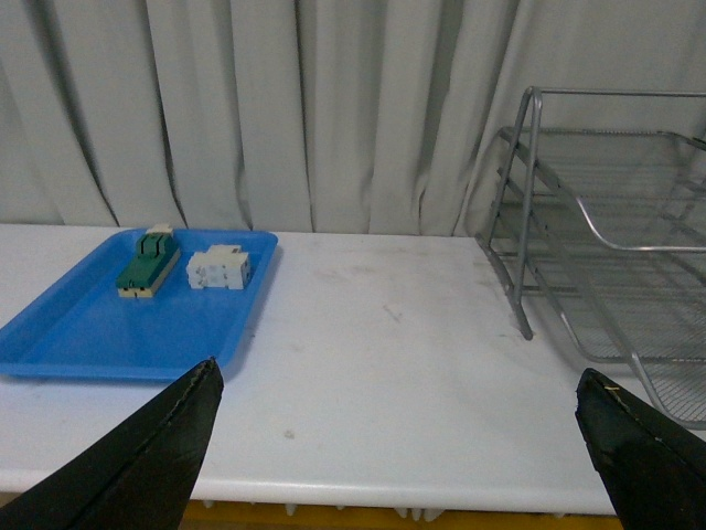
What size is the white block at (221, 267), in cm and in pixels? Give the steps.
Physical span ≈ 8.3 cm
Opposite edges: (186, 267), (249, 267)
Span in the image = 249 − 186 = 63 px
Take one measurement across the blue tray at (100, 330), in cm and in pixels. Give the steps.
Physical span ≈ 27.2 cm
Opposite edges: (28, 306), (254, 306)
Span in the image = 254 − 28 = 226 px
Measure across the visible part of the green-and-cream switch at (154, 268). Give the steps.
Physical span ≈ 5.6 cm
Opposite edges: (134, 256), (167, 276)
Span in the image = √((167 − 134)² + (276 − 256)²) = 39 px
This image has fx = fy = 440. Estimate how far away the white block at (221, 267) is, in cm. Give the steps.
Distance from the camera = focal length × physical span ÷ span in the image = 440 × 8.3 ÷ 63 = 58.0 cm
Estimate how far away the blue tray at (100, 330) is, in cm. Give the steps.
Distance from the camera = focal length × physical span ÷ span in the image = 440 × 27.2 ÷ 226 = 53.0 cm
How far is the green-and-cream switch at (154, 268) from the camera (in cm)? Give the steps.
Distance from the camera = focal length × physical span ÷ span in the image = 440 × 5.6 ÷ 39 = 63.2 cm
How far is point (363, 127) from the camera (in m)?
0.663
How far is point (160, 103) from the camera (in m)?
0.649
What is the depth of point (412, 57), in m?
0.588
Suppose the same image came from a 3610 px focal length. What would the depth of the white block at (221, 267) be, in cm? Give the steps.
Distance from the camera = focal length × physical span ÷ span in the image = 3610 × 8.3 ÷ 63 = 475.6 cm
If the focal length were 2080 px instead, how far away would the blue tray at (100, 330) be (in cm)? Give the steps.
Distance from the camera = focal length × physical span ÷ span in the image = 2080 × 27.2 ÷ 226 = 250.3 cm
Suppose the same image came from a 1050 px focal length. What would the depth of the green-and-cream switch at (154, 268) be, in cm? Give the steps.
Distance from the camera = focal length × physical span ÷ span in the image = 1050 × 5.6 ÷ 39 = 150.8 cm
